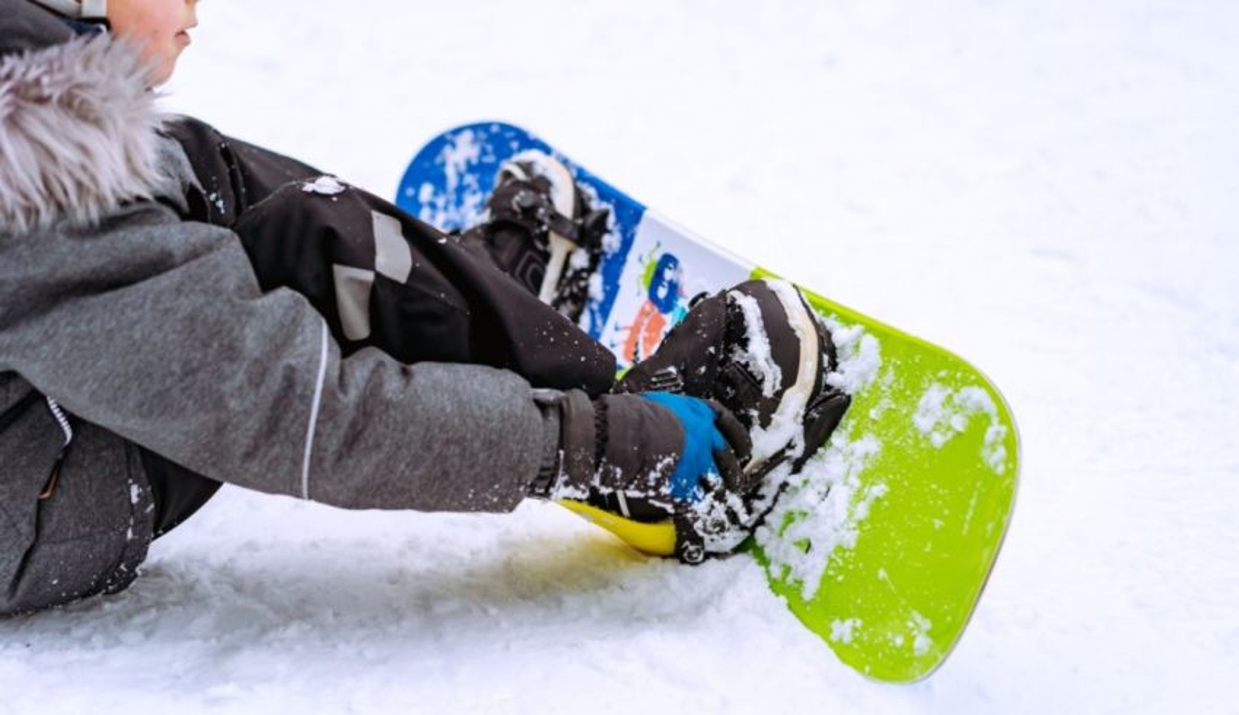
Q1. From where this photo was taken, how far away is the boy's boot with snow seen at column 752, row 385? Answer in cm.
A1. Approx. 126.3 cm

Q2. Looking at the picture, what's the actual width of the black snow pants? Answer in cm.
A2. Approx. 30.7 cm

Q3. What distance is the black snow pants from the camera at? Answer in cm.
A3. Approx. 113.6 cm

